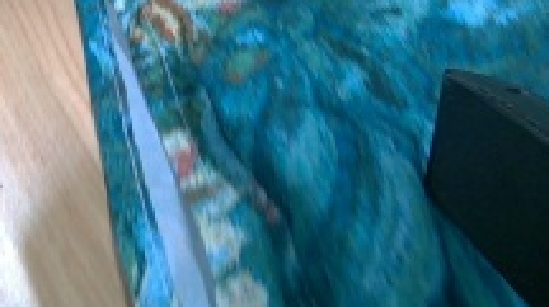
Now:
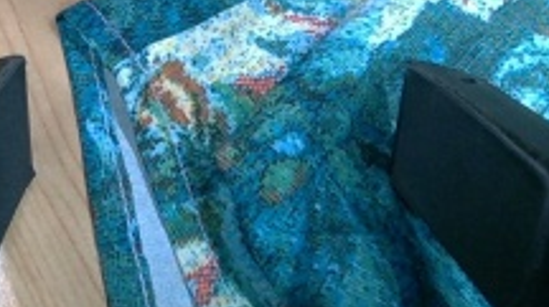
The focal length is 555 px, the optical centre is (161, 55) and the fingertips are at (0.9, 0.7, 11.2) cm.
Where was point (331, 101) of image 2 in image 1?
[292, 2]
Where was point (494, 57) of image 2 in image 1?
out of view
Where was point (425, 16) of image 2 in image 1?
out of view
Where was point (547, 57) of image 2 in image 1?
out of view
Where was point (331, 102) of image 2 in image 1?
[292, 3]
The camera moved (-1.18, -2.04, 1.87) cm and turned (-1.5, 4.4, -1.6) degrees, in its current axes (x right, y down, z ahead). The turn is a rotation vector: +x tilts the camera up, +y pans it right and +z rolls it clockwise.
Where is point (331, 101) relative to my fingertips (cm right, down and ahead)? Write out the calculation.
Same point in image 1: (292, 2)
Lens distortion: small
With the camera's turn undone = (292, 2) rotated by (1.5, -4.4, 1.6) degrees = (250, -9)
Disparity in y = -9 − 101 = -110 px
Pixels from centre = -9 − 55 = -64 px
Depth = (focal length × move down − pixels from centre × move ahead) / disparity = (555 × (-2.04) − (-64) × 1.87) / (-110) = (-1132.2 − (-119.68)) / (-110) = -1012.52 / (-110) = 9.2 cm
Right of the camera = (x − centre x) × depth / focal length = (331 − 161) × 9.2 / 555 = 2.8 cm
Down from the camera = (y − centre y) × depth / focal length = (101 − 55) × 9.2 / 555 = 0.8 cm
From the fingertips = (right, down, depth) − fingertips = (2.8, 0.8, 9.2) − (0.9, 0.7, 11.2) = (1.9, 0.1, -2.0) cm
If I closed now, would that point be between the fingertips? yes
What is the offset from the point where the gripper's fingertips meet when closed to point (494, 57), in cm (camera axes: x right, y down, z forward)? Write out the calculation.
Same point in image 1: out of view, so can't triangulate
Estimated depth ≈ 10.3 cm
Right of the camera = (x − centre x) × depth / focal length = (494 − 161) × 10.3 / 555 = 6.2 cm
Down from the camera = (y − centre y) × depth / focal length = (57 − 55) × 10.3 / 555 = 0.0 cm
From the fingertips = (right, down, depth) − fingertips = (6.2, 0.0, 10.3) − (0.9, 0.7, 11.2) = (5.3, -0.7, -0.9) cm
If I closed now, would that point be between the fingertips? no
